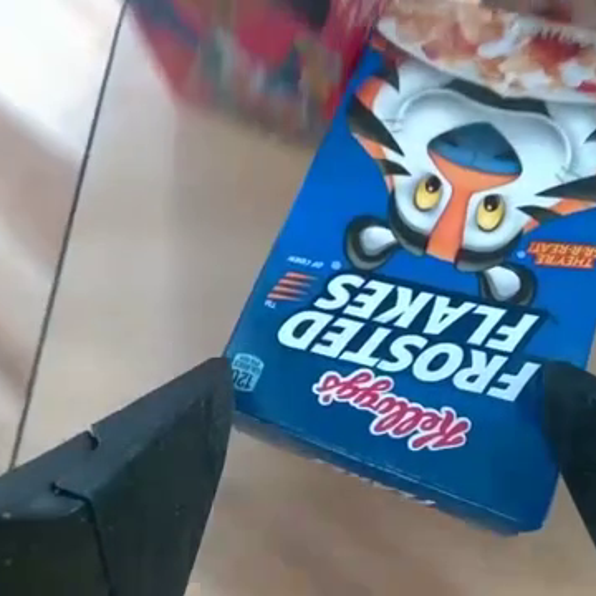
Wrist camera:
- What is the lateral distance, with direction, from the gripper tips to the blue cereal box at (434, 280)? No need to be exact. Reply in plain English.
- My estimate is 1 centimeter right.
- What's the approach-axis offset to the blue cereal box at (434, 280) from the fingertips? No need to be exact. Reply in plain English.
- 2 centimeters more.
